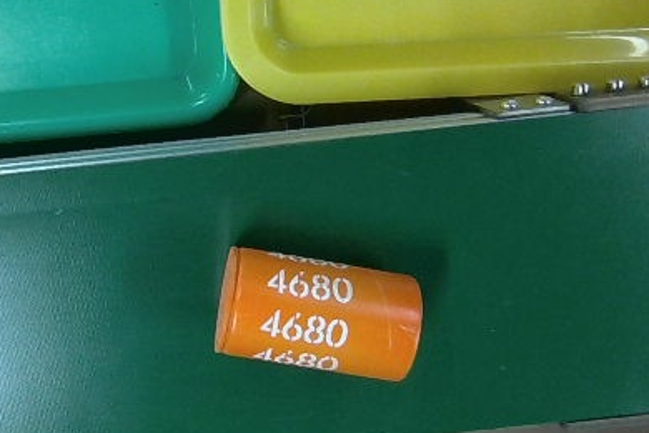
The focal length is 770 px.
Please, the length of the orange cylinder? Answer: 8.4 centimeters
Distance of the orange cylinder from the lens? Answer: 31.6 centimeters
How wide is the orange cylinder, for grasping purposes? Answer: 4.5 centimeters
